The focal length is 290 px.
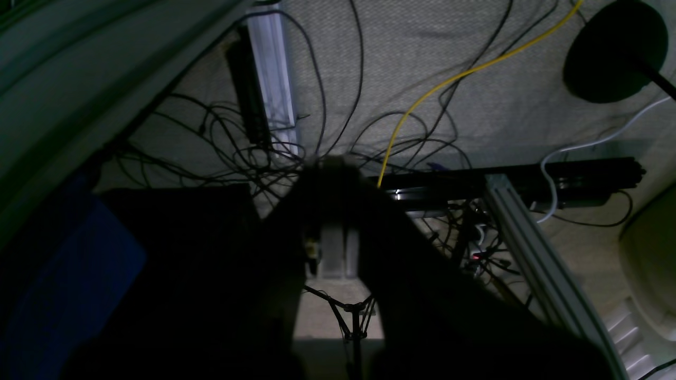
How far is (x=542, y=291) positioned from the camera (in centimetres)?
54.5

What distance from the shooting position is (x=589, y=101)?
0.657 meters

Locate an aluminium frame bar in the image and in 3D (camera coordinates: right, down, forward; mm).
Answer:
(533, 253), at (397, 129, 589)

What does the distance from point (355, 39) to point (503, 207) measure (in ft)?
1.674

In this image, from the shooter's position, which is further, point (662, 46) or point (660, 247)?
point (660, 247)

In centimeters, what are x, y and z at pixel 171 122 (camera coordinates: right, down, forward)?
(-40.8, -16.6, 70.1)

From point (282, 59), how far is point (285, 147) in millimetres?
209

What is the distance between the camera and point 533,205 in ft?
2.533

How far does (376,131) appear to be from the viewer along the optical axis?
70.9cm

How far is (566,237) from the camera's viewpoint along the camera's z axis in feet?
3.222

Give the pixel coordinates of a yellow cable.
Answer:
(450, 80)

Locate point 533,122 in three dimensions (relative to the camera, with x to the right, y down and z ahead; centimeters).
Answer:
(46.5, -16.4, 69.1)

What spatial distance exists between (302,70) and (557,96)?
572mm

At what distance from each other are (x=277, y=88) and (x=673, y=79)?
86.0 cm

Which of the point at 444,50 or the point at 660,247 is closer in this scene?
the point at 444,50

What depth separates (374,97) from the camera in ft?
2.133

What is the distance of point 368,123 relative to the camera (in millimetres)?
695

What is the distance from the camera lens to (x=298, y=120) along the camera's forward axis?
684 mm
